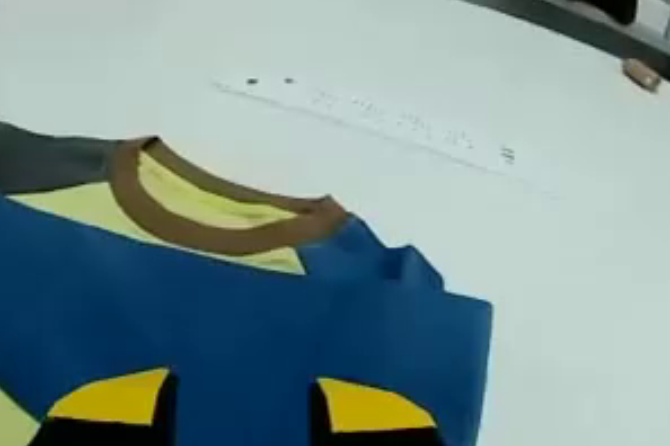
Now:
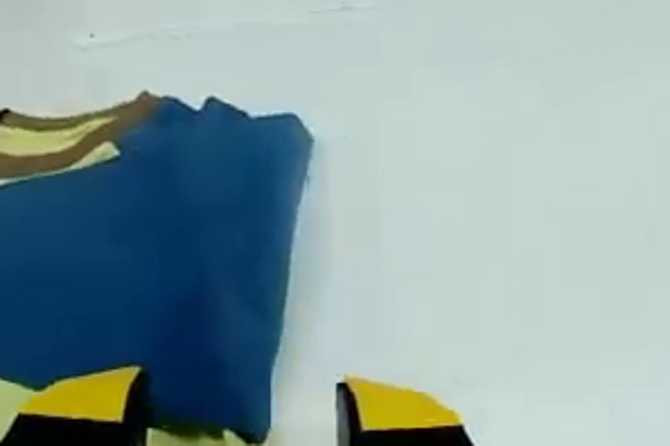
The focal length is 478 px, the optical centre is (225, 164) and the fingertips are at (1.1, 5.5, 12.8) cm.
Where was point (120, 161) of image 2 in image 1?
[302, 279]
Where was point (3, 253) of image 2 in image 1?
[124, 320]
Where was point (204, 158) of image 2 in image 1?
[394, 315]
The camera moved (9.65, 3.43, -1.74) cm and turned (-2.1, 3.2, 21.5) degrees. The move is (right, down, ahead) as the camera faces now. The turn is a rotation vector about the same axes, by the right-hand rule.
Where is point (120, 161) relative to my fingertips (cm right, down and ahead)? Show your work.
Same point in image 1: (302, 279)
Lens distortion: small
Without the rotation = (302, 279) rotated by (2.1, -3.2, -21.5) degrees = (308, 229)
Parallax in x = 308 - 120 = 188 px
Pixels from centre = 308 - 225 = 83 px
Depth = (focal length * move right - pixels from centre * move ahead) / parallax = (478 * 9.65 - 83 * (-1.74)) / 188 = (4612.7 - (-144.42)) / 188 = 4757.12 / 188 = 25.3 cm
Right of the camera = (x - centre x) * depth / focal length = (120 - 225) * 25.3 / 478 = -5.6 cm
Down from the camera = (y - centre y) * depth / focal length = (161 - 164) * 25.3 / 478 = -0.2 cm
From the fingertips = (right, down, depth) - fingertips = (-5.6, -0.2, 25.3) - (1.1, 5.5, 12.8) = (-6.7, -5.7, 12.5) cm
If I closed now, would that point be between the fingertips? no
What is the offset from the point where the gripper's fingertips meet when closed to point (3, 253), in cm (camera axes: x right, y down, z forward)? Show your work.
Same point in image 1: (124, 320)
Lens distortion: too large to triangulate
Depth ~ 21.3 cm
Right of the camera ~ -10.9 cm
Down from the camera ~ 4.4 cm
From the fingertips = (right, down, depth) - fingertips = (-10.9, 4.4, 21.3) - (1.1, 5.5, 12.8) = (-12.0, -1.1, 8.5) cm
If I closed now, would that point be between the fingertips? no
